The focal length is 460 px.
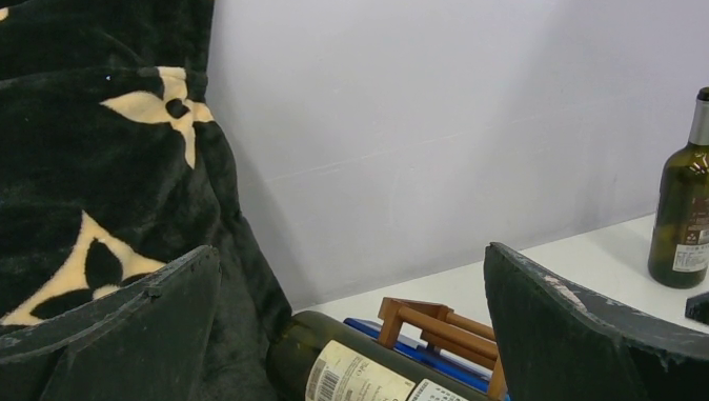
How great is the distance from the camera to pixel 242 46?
1.938 ft

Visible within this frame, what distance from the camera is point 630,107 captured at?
749 mm

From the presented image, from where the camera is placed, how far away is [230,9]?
22.44 inches

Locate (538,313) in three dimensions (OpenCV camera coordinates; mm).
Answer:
(42, 26, 105)

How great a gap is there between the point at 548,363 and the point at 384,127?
0.60 metres

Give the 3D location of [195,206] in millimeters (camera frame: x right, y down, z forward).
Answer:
(-163, 6, 465)

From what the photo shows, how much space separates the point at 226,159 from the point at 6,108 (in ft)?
0.69

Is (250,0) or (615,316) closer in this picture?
(615,316)

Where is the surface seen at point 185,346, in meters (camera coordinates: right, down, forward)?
(-0.044, 0.038, 0.118)

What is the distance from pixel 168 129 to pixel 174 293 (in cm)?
40.2

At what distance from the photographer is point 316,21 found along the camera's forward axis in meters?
0.60

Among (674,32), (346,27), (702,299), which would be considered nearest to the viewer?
(702,299)

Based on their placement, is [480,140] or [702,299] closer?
[702,299]

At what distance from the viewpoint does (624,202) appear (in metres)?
0.83

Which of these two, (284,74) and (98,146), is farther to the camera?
(284,74)

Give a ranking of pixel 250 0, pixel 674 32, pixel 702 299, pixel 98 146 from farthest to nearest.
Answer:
1. pixel 674 32
2. pixel 250 0
3. pixel 98 146
4. pixel 702 299

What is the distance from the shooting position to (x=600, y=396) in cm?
7.9

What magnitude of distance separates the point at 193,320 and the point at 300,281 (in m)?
0.65

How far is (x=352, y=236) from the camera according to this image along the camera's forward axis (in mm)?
750

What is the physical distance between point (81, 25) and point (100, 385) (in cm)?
48.9

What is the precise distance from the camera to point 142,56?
491 millimetres

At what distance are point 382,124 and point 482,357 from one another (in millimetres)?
402

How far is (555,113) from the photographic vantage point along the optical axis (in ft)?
2.38
